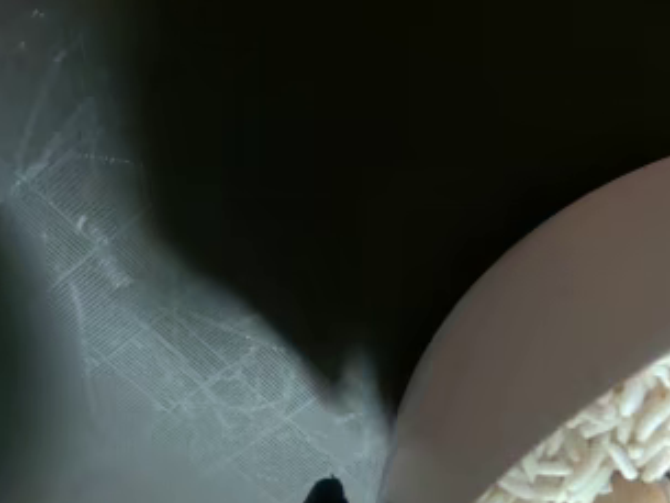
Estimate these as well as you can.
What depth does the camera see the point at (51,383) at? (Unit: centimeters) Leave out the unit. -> 10.5
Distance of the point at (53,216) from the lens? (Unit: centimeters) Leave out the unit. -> 9.4
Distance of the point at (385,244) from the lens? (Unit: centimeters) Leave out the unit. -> 9.6
